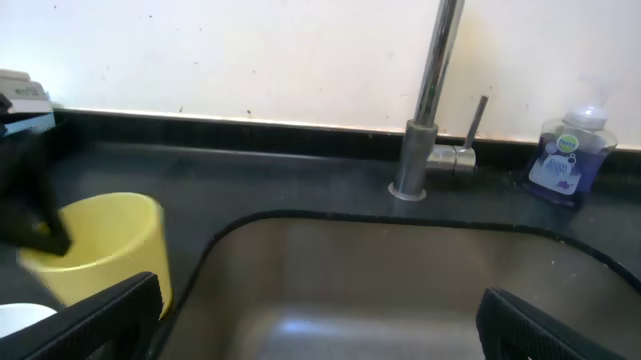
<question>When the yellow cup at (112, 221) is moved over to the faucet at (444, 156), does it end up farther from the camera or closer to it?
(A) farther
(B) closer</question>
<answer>(A) farther</answer>
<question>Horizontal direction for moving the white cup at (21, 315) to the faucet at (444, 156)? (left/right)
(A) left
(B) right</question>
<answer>(B) right</answer>
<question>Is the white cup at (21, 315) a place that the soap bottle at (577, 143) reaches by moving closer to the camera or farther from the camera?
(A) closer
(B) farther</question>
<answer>(A) closer</answer>
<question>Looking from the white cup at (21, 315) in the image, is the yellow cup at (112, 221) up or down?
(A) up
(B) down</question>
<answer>(A) up</answer>
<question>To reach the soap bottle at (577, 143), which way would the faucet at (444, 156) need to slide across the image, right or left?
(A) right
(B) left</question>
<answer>(A) right</answer>
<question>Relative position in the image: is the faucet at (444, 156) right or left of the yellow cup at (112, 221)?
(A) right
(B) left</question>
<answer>(A) right</answer>
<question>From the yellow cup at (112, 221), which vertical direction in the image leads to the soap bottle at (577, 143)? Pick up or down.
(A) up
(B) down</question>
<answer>(A) up</answer>
